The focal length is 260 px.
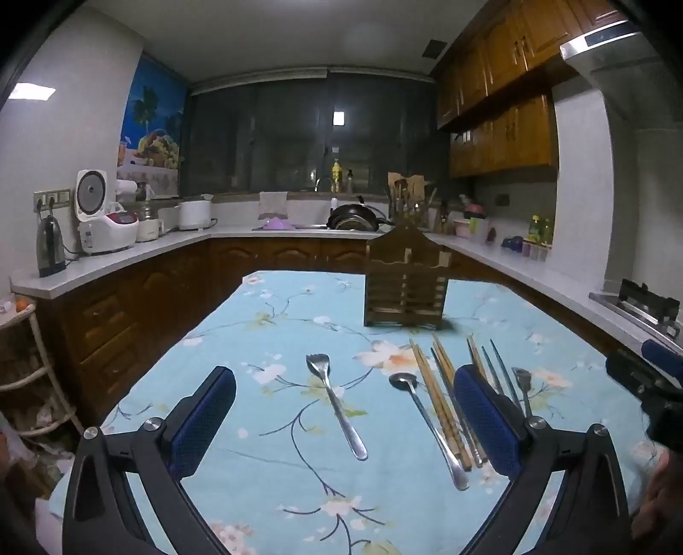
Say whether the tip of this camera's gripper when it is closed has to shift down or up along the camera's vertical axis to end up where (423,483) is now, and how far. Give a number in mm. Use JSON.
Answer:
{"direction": "down", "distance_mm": 95}

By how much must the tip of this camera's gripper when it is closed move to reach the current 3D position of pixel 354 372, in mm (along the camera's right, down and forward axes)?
(11, 46, 159)

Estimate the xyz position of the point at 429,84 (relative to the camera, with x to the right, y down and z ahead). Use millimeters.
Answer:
(668, -1691, 1575)

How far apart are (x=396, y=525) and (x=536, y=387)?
209 mm

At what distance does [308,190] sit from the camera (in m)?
1.900

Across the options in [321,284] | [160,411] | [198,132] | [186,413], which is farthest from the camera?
[198,132]

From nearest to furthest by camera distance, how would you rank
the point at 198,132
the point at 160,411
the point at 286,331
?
the point at 160,411 → the point at 286,331 → the point at 198,132

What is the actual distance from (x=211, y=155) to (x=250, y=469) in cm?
242.0

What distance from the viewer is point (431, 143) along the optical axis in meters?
1.727

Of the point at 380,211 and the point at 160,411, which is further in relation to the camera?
the point at 380,211

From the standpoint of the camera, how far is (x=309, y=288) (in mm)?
570

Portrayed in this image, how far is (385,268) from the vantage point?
377 millimetres

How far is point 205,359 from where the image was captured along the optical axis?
0.311m

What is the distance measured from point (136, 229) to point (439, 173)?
6.423 feet

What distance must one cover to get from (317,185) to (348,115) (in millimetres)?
614

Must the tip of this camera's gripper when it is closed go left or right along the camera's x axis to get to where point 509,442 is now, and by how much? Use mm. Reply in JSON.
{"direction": "right", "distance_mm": 46}

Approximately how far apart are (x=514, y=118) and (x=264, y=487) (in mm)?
1608

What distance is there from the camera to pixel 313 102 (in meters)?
1.701

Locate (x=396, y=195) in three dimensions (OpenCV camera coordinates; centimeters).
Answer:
(32.6, -65.3, 162.5)

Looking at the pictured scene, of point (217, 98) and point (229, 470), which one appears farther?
point (217, 98)

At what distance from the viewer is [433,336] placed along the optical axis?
1.167 feet

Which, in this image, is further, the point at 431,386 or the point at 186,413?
the point at 431,386

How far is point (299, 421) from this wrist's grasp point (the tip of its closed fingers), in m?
0.121

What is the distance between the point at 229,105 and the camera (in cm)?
173.2

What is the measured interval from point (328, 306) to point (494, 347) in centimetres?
28.0

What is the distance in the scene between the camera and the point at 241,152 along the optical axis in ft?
6.115

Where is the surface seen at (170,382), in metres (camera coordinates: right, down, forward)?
(-0.202, 0.099, 0.257)
